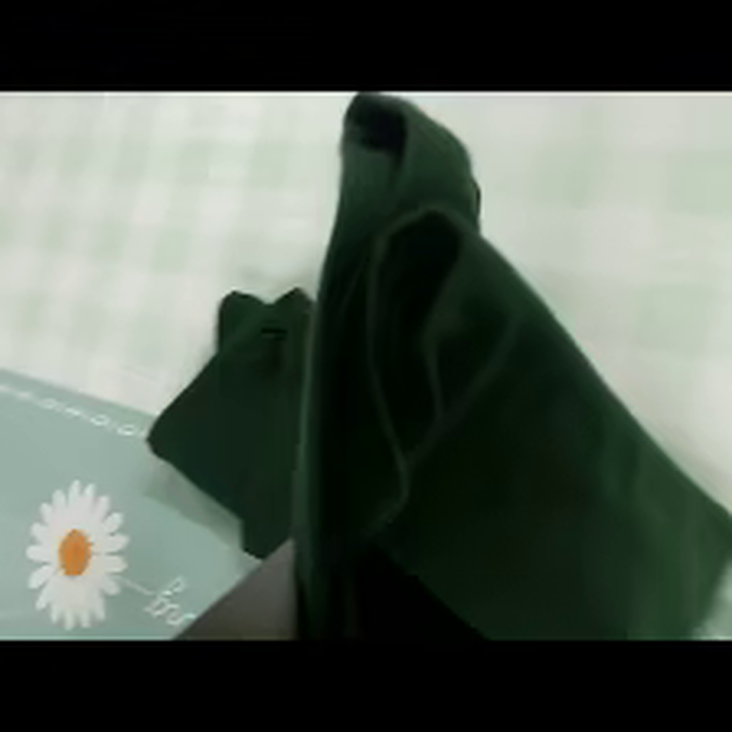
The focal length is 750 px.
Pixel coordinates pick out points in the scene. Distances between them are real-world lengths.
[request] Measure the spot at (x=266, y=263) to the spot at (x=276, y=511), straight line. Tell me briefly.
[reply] approx 19.4 centimetres
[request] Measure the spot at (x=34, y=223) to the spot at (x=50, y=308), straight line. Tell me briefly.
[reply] approx 9.7 centimetres
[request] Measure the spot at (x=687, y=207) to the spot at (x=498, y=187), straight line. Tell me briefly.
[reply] approx 11.3 centimetres
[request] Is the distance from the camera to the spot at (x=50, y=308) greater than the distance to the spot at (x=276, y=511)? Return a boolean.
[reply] True
